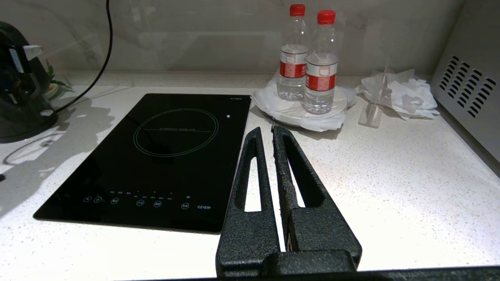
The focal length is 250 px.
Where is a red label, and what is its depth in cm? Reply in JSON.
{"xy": [316, 83], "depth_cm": 50.2}
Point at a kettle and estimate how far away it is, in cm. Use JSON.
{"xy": [28, 115], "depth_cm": 54.1}
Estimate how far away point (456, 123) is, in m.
0.557
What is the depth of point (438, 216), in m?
0.369
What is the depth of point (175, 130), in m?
0.559
